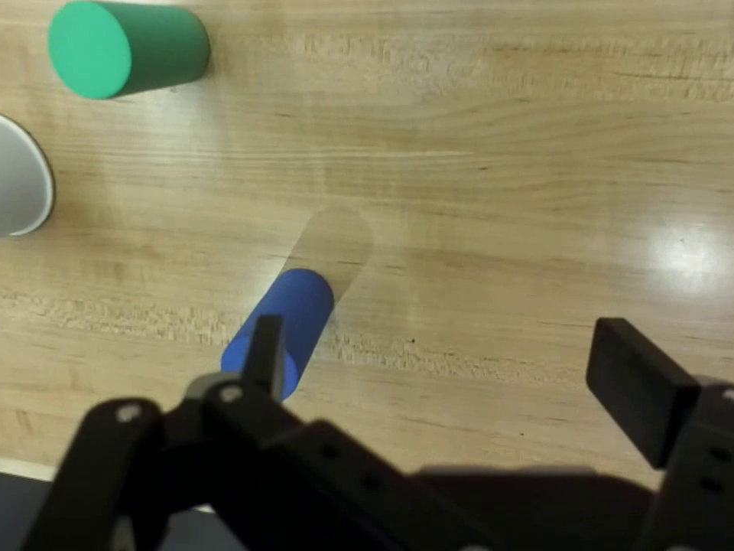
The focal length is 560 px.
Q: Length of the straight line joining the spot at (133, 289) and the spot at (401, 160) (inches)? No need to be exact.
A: 7 in
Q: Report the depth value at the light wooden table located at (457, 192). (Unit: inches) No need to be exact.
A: 11 in
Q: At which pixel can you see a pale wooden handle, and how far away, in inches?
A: Pale wooden handle not found
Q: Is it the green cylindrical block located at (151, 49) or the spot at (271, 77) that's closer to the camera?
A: The green cylindrical block located at (151, 49)
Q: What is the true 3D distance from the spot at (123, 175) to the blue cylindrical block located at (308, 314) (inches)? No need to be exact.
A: 5 in
